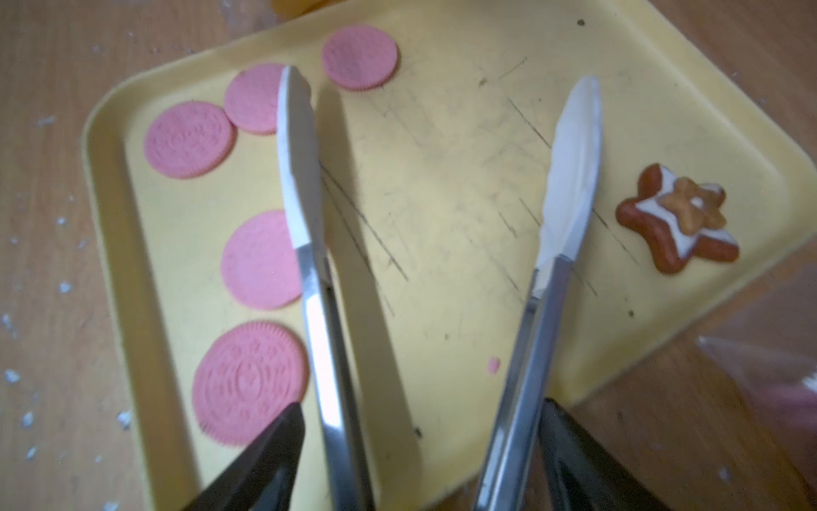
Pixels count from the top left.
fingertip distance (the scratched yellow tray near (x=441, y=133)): 125 mm.
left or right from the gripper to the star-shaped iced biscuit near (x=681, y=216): Right.
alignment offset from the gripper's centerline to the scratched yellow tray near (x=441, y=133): 13 mm right and 73 mm up.
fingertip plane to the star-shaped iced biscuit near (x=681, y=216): 59 mm.
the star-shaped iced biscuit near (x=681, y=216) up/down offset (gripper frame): 45 mm up.
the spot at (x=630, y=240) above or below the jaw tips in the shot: Above.
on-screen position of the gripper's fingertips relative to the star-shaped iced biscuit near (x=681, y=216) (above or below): Below.
